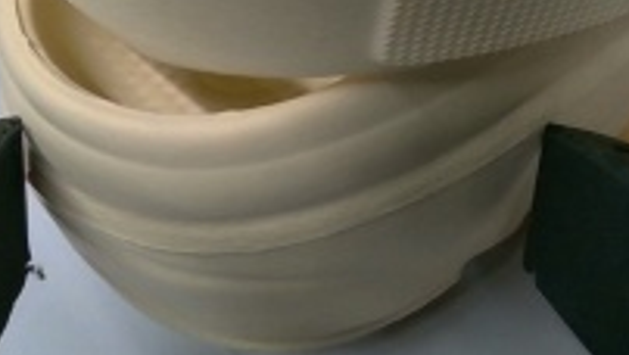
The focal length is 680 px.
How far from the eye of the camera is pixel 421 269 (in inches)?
3.87

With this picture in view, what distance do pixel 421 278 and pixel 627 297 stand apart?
2.6 centimetres

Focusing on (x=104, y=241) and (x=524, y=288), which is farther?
(x=524, y=288)

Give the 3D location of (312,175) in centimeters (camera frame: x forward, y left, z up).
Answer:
(7.6, 0.0, 0.0)

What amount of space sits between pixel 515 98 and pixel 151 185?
0.045 meters

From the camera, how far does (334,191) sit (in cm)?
7.9

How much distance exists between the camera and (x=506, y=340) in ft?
0.441

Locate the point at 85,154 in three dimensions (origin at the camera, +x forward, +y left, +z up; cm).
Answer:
(7.9, 2.8, 0.3)

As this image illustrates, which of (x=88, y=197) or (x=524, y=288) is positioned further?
(x=524, y=288)

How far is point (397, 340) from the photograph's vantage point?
135 mm

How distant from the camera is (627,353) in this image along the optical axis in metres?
0.084

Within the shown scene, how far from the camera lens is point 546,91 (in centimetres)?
9.0

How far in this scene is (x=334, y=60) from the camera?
68mm

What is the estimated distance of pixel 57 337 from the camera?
0.136m

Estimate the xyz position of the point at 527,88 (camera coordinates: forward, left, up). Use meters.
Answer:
(0.086, -0.025, 0.011)

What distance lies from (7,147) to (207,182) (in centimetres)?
2.8

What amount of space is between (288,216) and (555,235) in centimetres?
3.8

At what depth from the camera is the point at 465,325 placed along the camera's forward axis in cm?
13.6

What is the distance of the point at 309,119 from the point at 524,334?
0.267 feet
